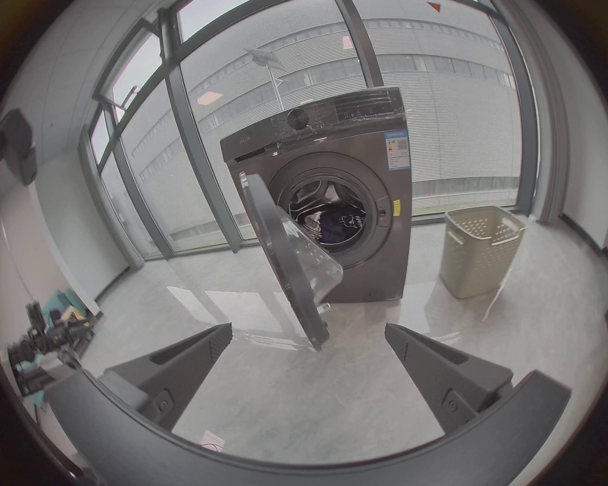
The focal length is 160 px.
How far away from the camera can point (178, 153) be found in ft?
4.156

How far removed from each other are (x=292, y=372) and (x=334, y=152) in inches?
31.73

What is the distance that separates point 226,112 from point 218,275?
1383 mm

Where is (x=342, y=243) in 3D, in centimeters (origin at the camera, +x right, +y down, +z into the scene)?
(15.6, 0.4, 67.6)

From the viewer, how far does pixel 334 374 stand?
51.8cm

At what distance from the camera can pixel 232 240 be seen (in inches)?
61.91

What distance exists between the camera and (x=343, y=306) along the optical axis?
784 millimetres

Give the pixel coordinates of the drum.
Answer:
(309, 197)

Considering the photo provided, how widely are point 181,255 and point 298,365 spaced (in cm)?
227.5

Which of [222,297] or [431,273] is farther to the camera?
[222,297]

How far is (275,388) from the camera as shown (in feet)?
1.680

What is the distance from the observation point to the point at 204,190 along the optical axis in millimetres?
1292

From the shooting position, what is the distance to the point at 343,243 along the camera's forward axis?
2.224 ft

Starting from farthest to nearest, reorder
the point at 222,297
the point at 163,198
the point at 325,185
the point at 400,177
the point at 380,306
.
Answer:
the point at 163,198 → the point at 222,297 → the point at 380,306 → the point at 325,185 → the point at 400,177

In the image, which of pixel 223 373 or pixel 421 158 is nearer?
pixel 223 373

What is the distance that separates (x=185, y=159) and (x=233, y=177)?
1.318 meters

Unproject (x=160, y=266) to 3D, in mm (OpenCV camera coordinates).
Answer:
(-2165, 360, 1974)

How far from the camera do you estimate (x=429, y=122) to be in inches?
31.95
